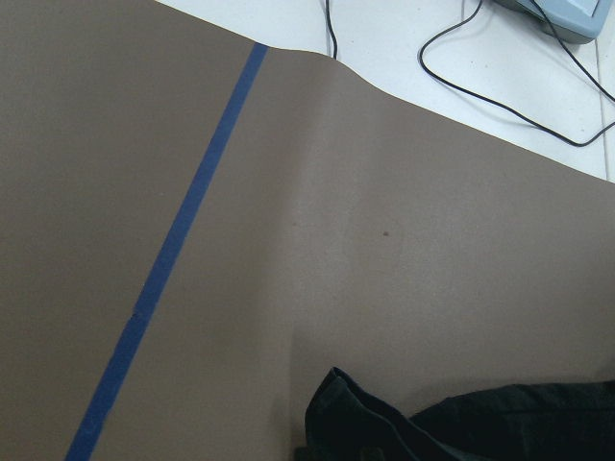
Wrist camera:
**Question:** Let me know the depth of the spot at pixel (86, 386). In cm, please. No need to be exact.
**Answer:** 21

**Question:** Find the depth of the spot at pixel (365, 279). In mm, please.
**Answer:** 273

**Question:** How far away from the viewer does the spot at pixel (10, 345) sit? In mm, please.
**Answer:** 212

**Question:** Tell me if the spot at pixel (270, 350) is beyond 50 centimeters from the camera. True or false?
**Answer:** false

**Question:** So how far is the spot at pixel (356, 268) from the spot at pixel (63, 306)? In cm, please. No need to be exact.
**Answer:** 16

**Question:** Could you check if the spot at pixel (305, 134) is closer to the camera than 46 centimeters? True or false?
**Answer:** true

